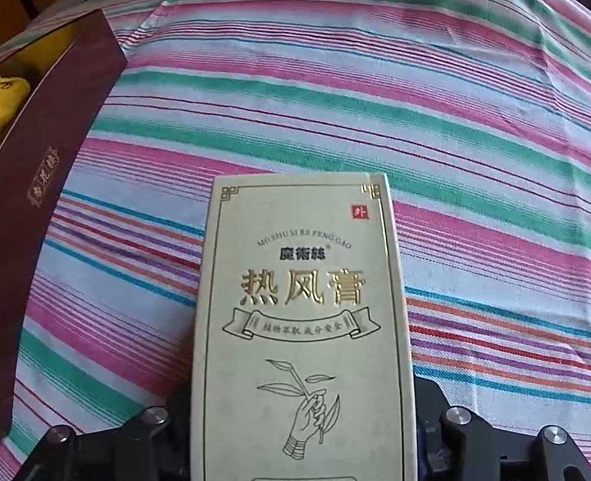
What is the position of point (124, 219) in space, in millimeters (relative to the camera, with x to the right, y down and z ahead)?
(-84, -11, 154)

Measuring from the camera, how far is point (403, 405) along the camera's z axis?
0.224 ft

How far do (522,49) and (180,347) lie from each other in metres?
0.297

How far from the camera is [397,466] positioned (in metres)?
0.061

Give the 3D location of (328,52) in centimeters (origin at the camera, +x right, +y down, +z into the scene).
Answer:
(2.1, -12.4, 20.0)

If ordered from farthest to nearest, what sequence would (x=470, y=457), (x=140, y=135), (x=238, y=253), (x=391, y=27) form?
(x=391, y=27) > (x=140, y=135) > (x=238, y=253) > (x=470, y=457)

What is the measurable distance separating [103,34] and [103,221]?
0.145 m

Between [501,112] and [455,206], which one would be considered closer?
[455,206]

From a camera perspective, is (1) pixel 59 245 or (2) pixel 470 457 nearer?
(2) pixel 470 457

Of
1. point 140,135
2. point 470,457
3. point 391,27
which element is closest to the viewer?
point 470,457

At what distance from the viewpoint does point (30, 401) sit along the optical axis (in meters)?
0.113

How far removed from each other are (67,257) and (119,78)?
147 millimetres

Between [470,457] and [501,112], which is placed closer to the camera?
[470,457]

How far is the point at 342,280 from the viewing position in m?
0.084

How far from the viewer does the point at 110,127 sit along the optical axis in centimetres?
18.7

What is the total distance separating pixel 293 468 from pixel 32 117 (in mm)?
193

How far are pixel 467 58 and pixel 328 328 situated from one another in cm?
21.9

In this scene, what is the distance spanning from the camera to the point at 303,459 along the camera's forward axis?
6.3 cm

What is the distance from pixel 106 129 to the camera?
0.611 ft

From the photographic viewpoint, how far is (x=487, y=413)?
103 mm

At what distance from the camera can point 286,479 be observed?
0.201 ft

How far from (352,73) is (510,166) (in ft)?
0.349

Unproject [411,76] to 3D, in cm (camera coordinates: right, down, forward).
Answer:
(7.0, -10.2, 18.5)
